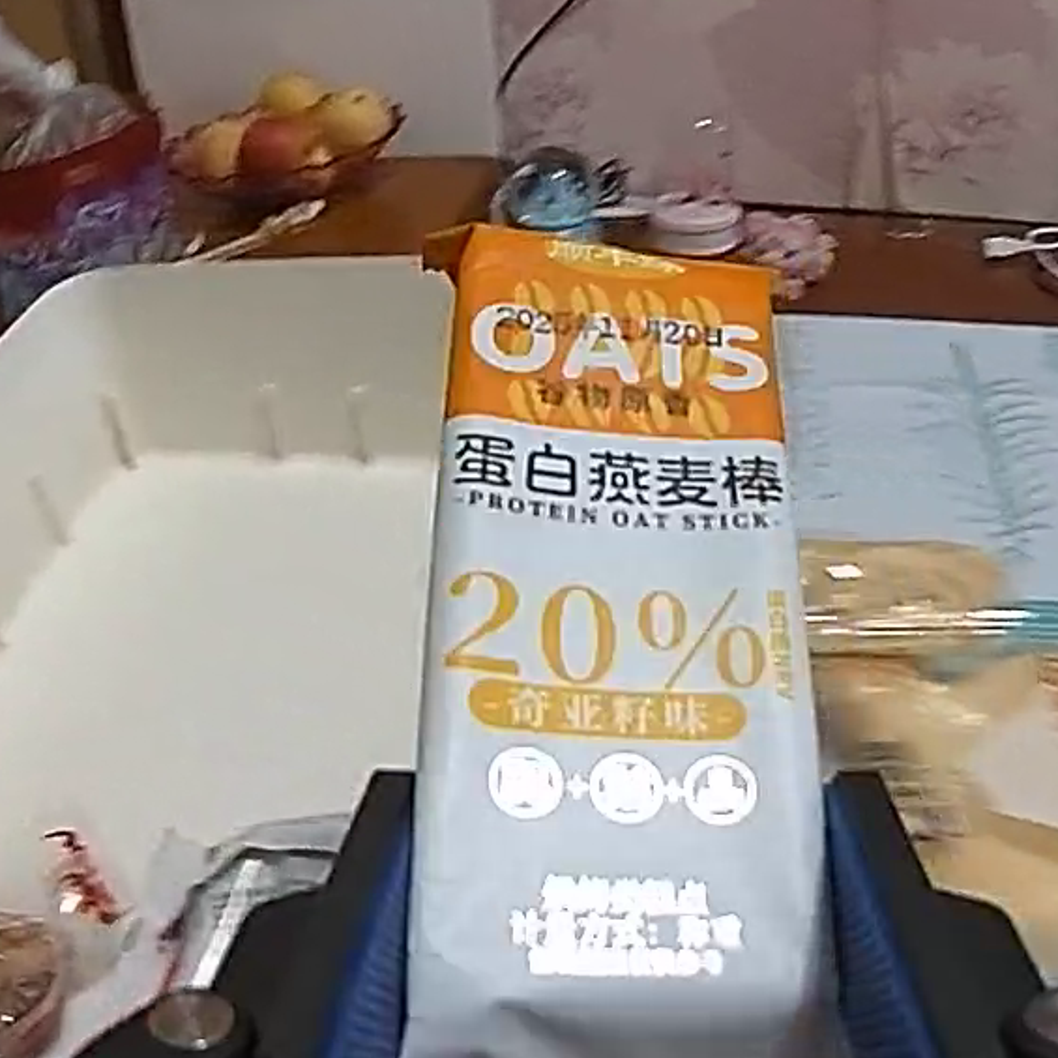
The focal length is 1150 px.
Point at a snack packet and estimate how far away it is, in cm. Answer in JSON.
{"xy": [615, 804], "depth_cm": 9.8}
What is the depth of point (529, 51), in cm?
131.5
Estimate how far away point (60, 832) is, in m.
0.30
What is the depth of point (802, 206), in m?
1.39
